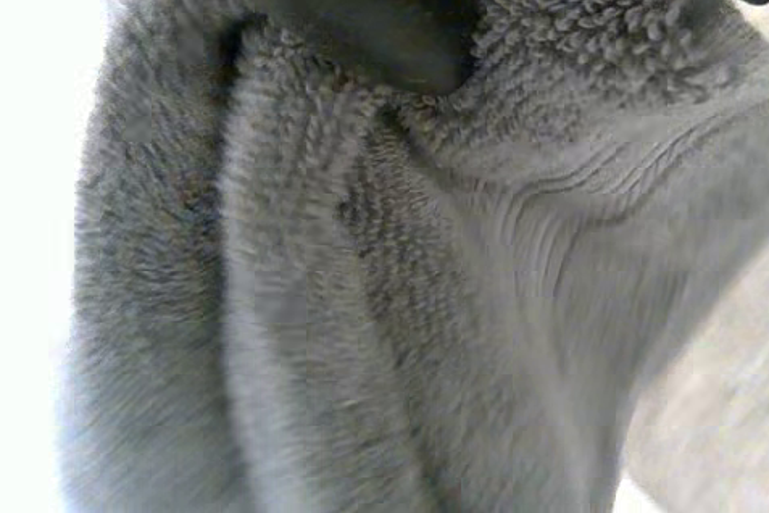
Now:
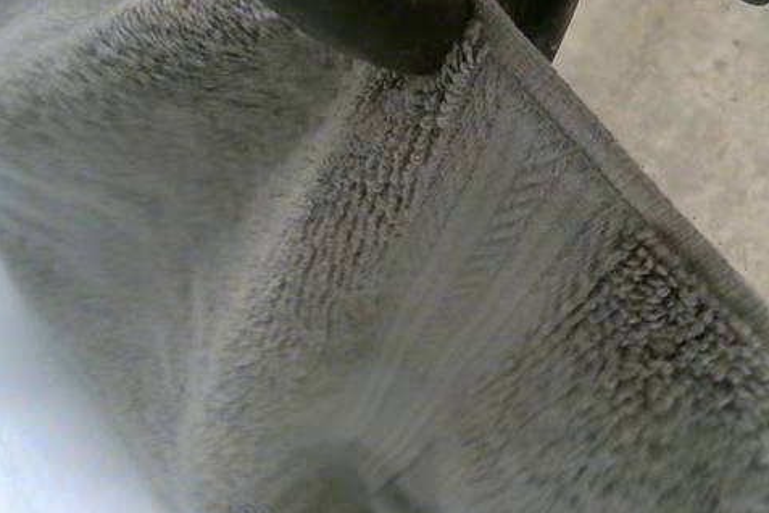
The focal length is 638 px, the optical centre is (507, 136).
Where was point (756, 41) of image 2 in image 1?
out of view
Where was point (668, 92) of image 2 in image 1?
out of view
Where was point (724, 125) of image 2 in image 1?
out of view
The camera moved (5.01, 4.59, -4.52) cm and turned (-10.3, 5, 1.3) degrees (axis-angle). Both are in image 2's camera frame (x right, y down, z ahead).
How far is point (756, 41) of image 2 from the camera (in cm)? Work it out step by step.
Same point in image 1: out of view, so can't triangulate
Depth by eye ≈ 67.1 cm
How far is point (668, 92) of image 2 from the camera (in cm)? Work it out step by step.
Same point in image 1: out of view, so can't triangulate
Depth by eye ≈ 71.6 cm
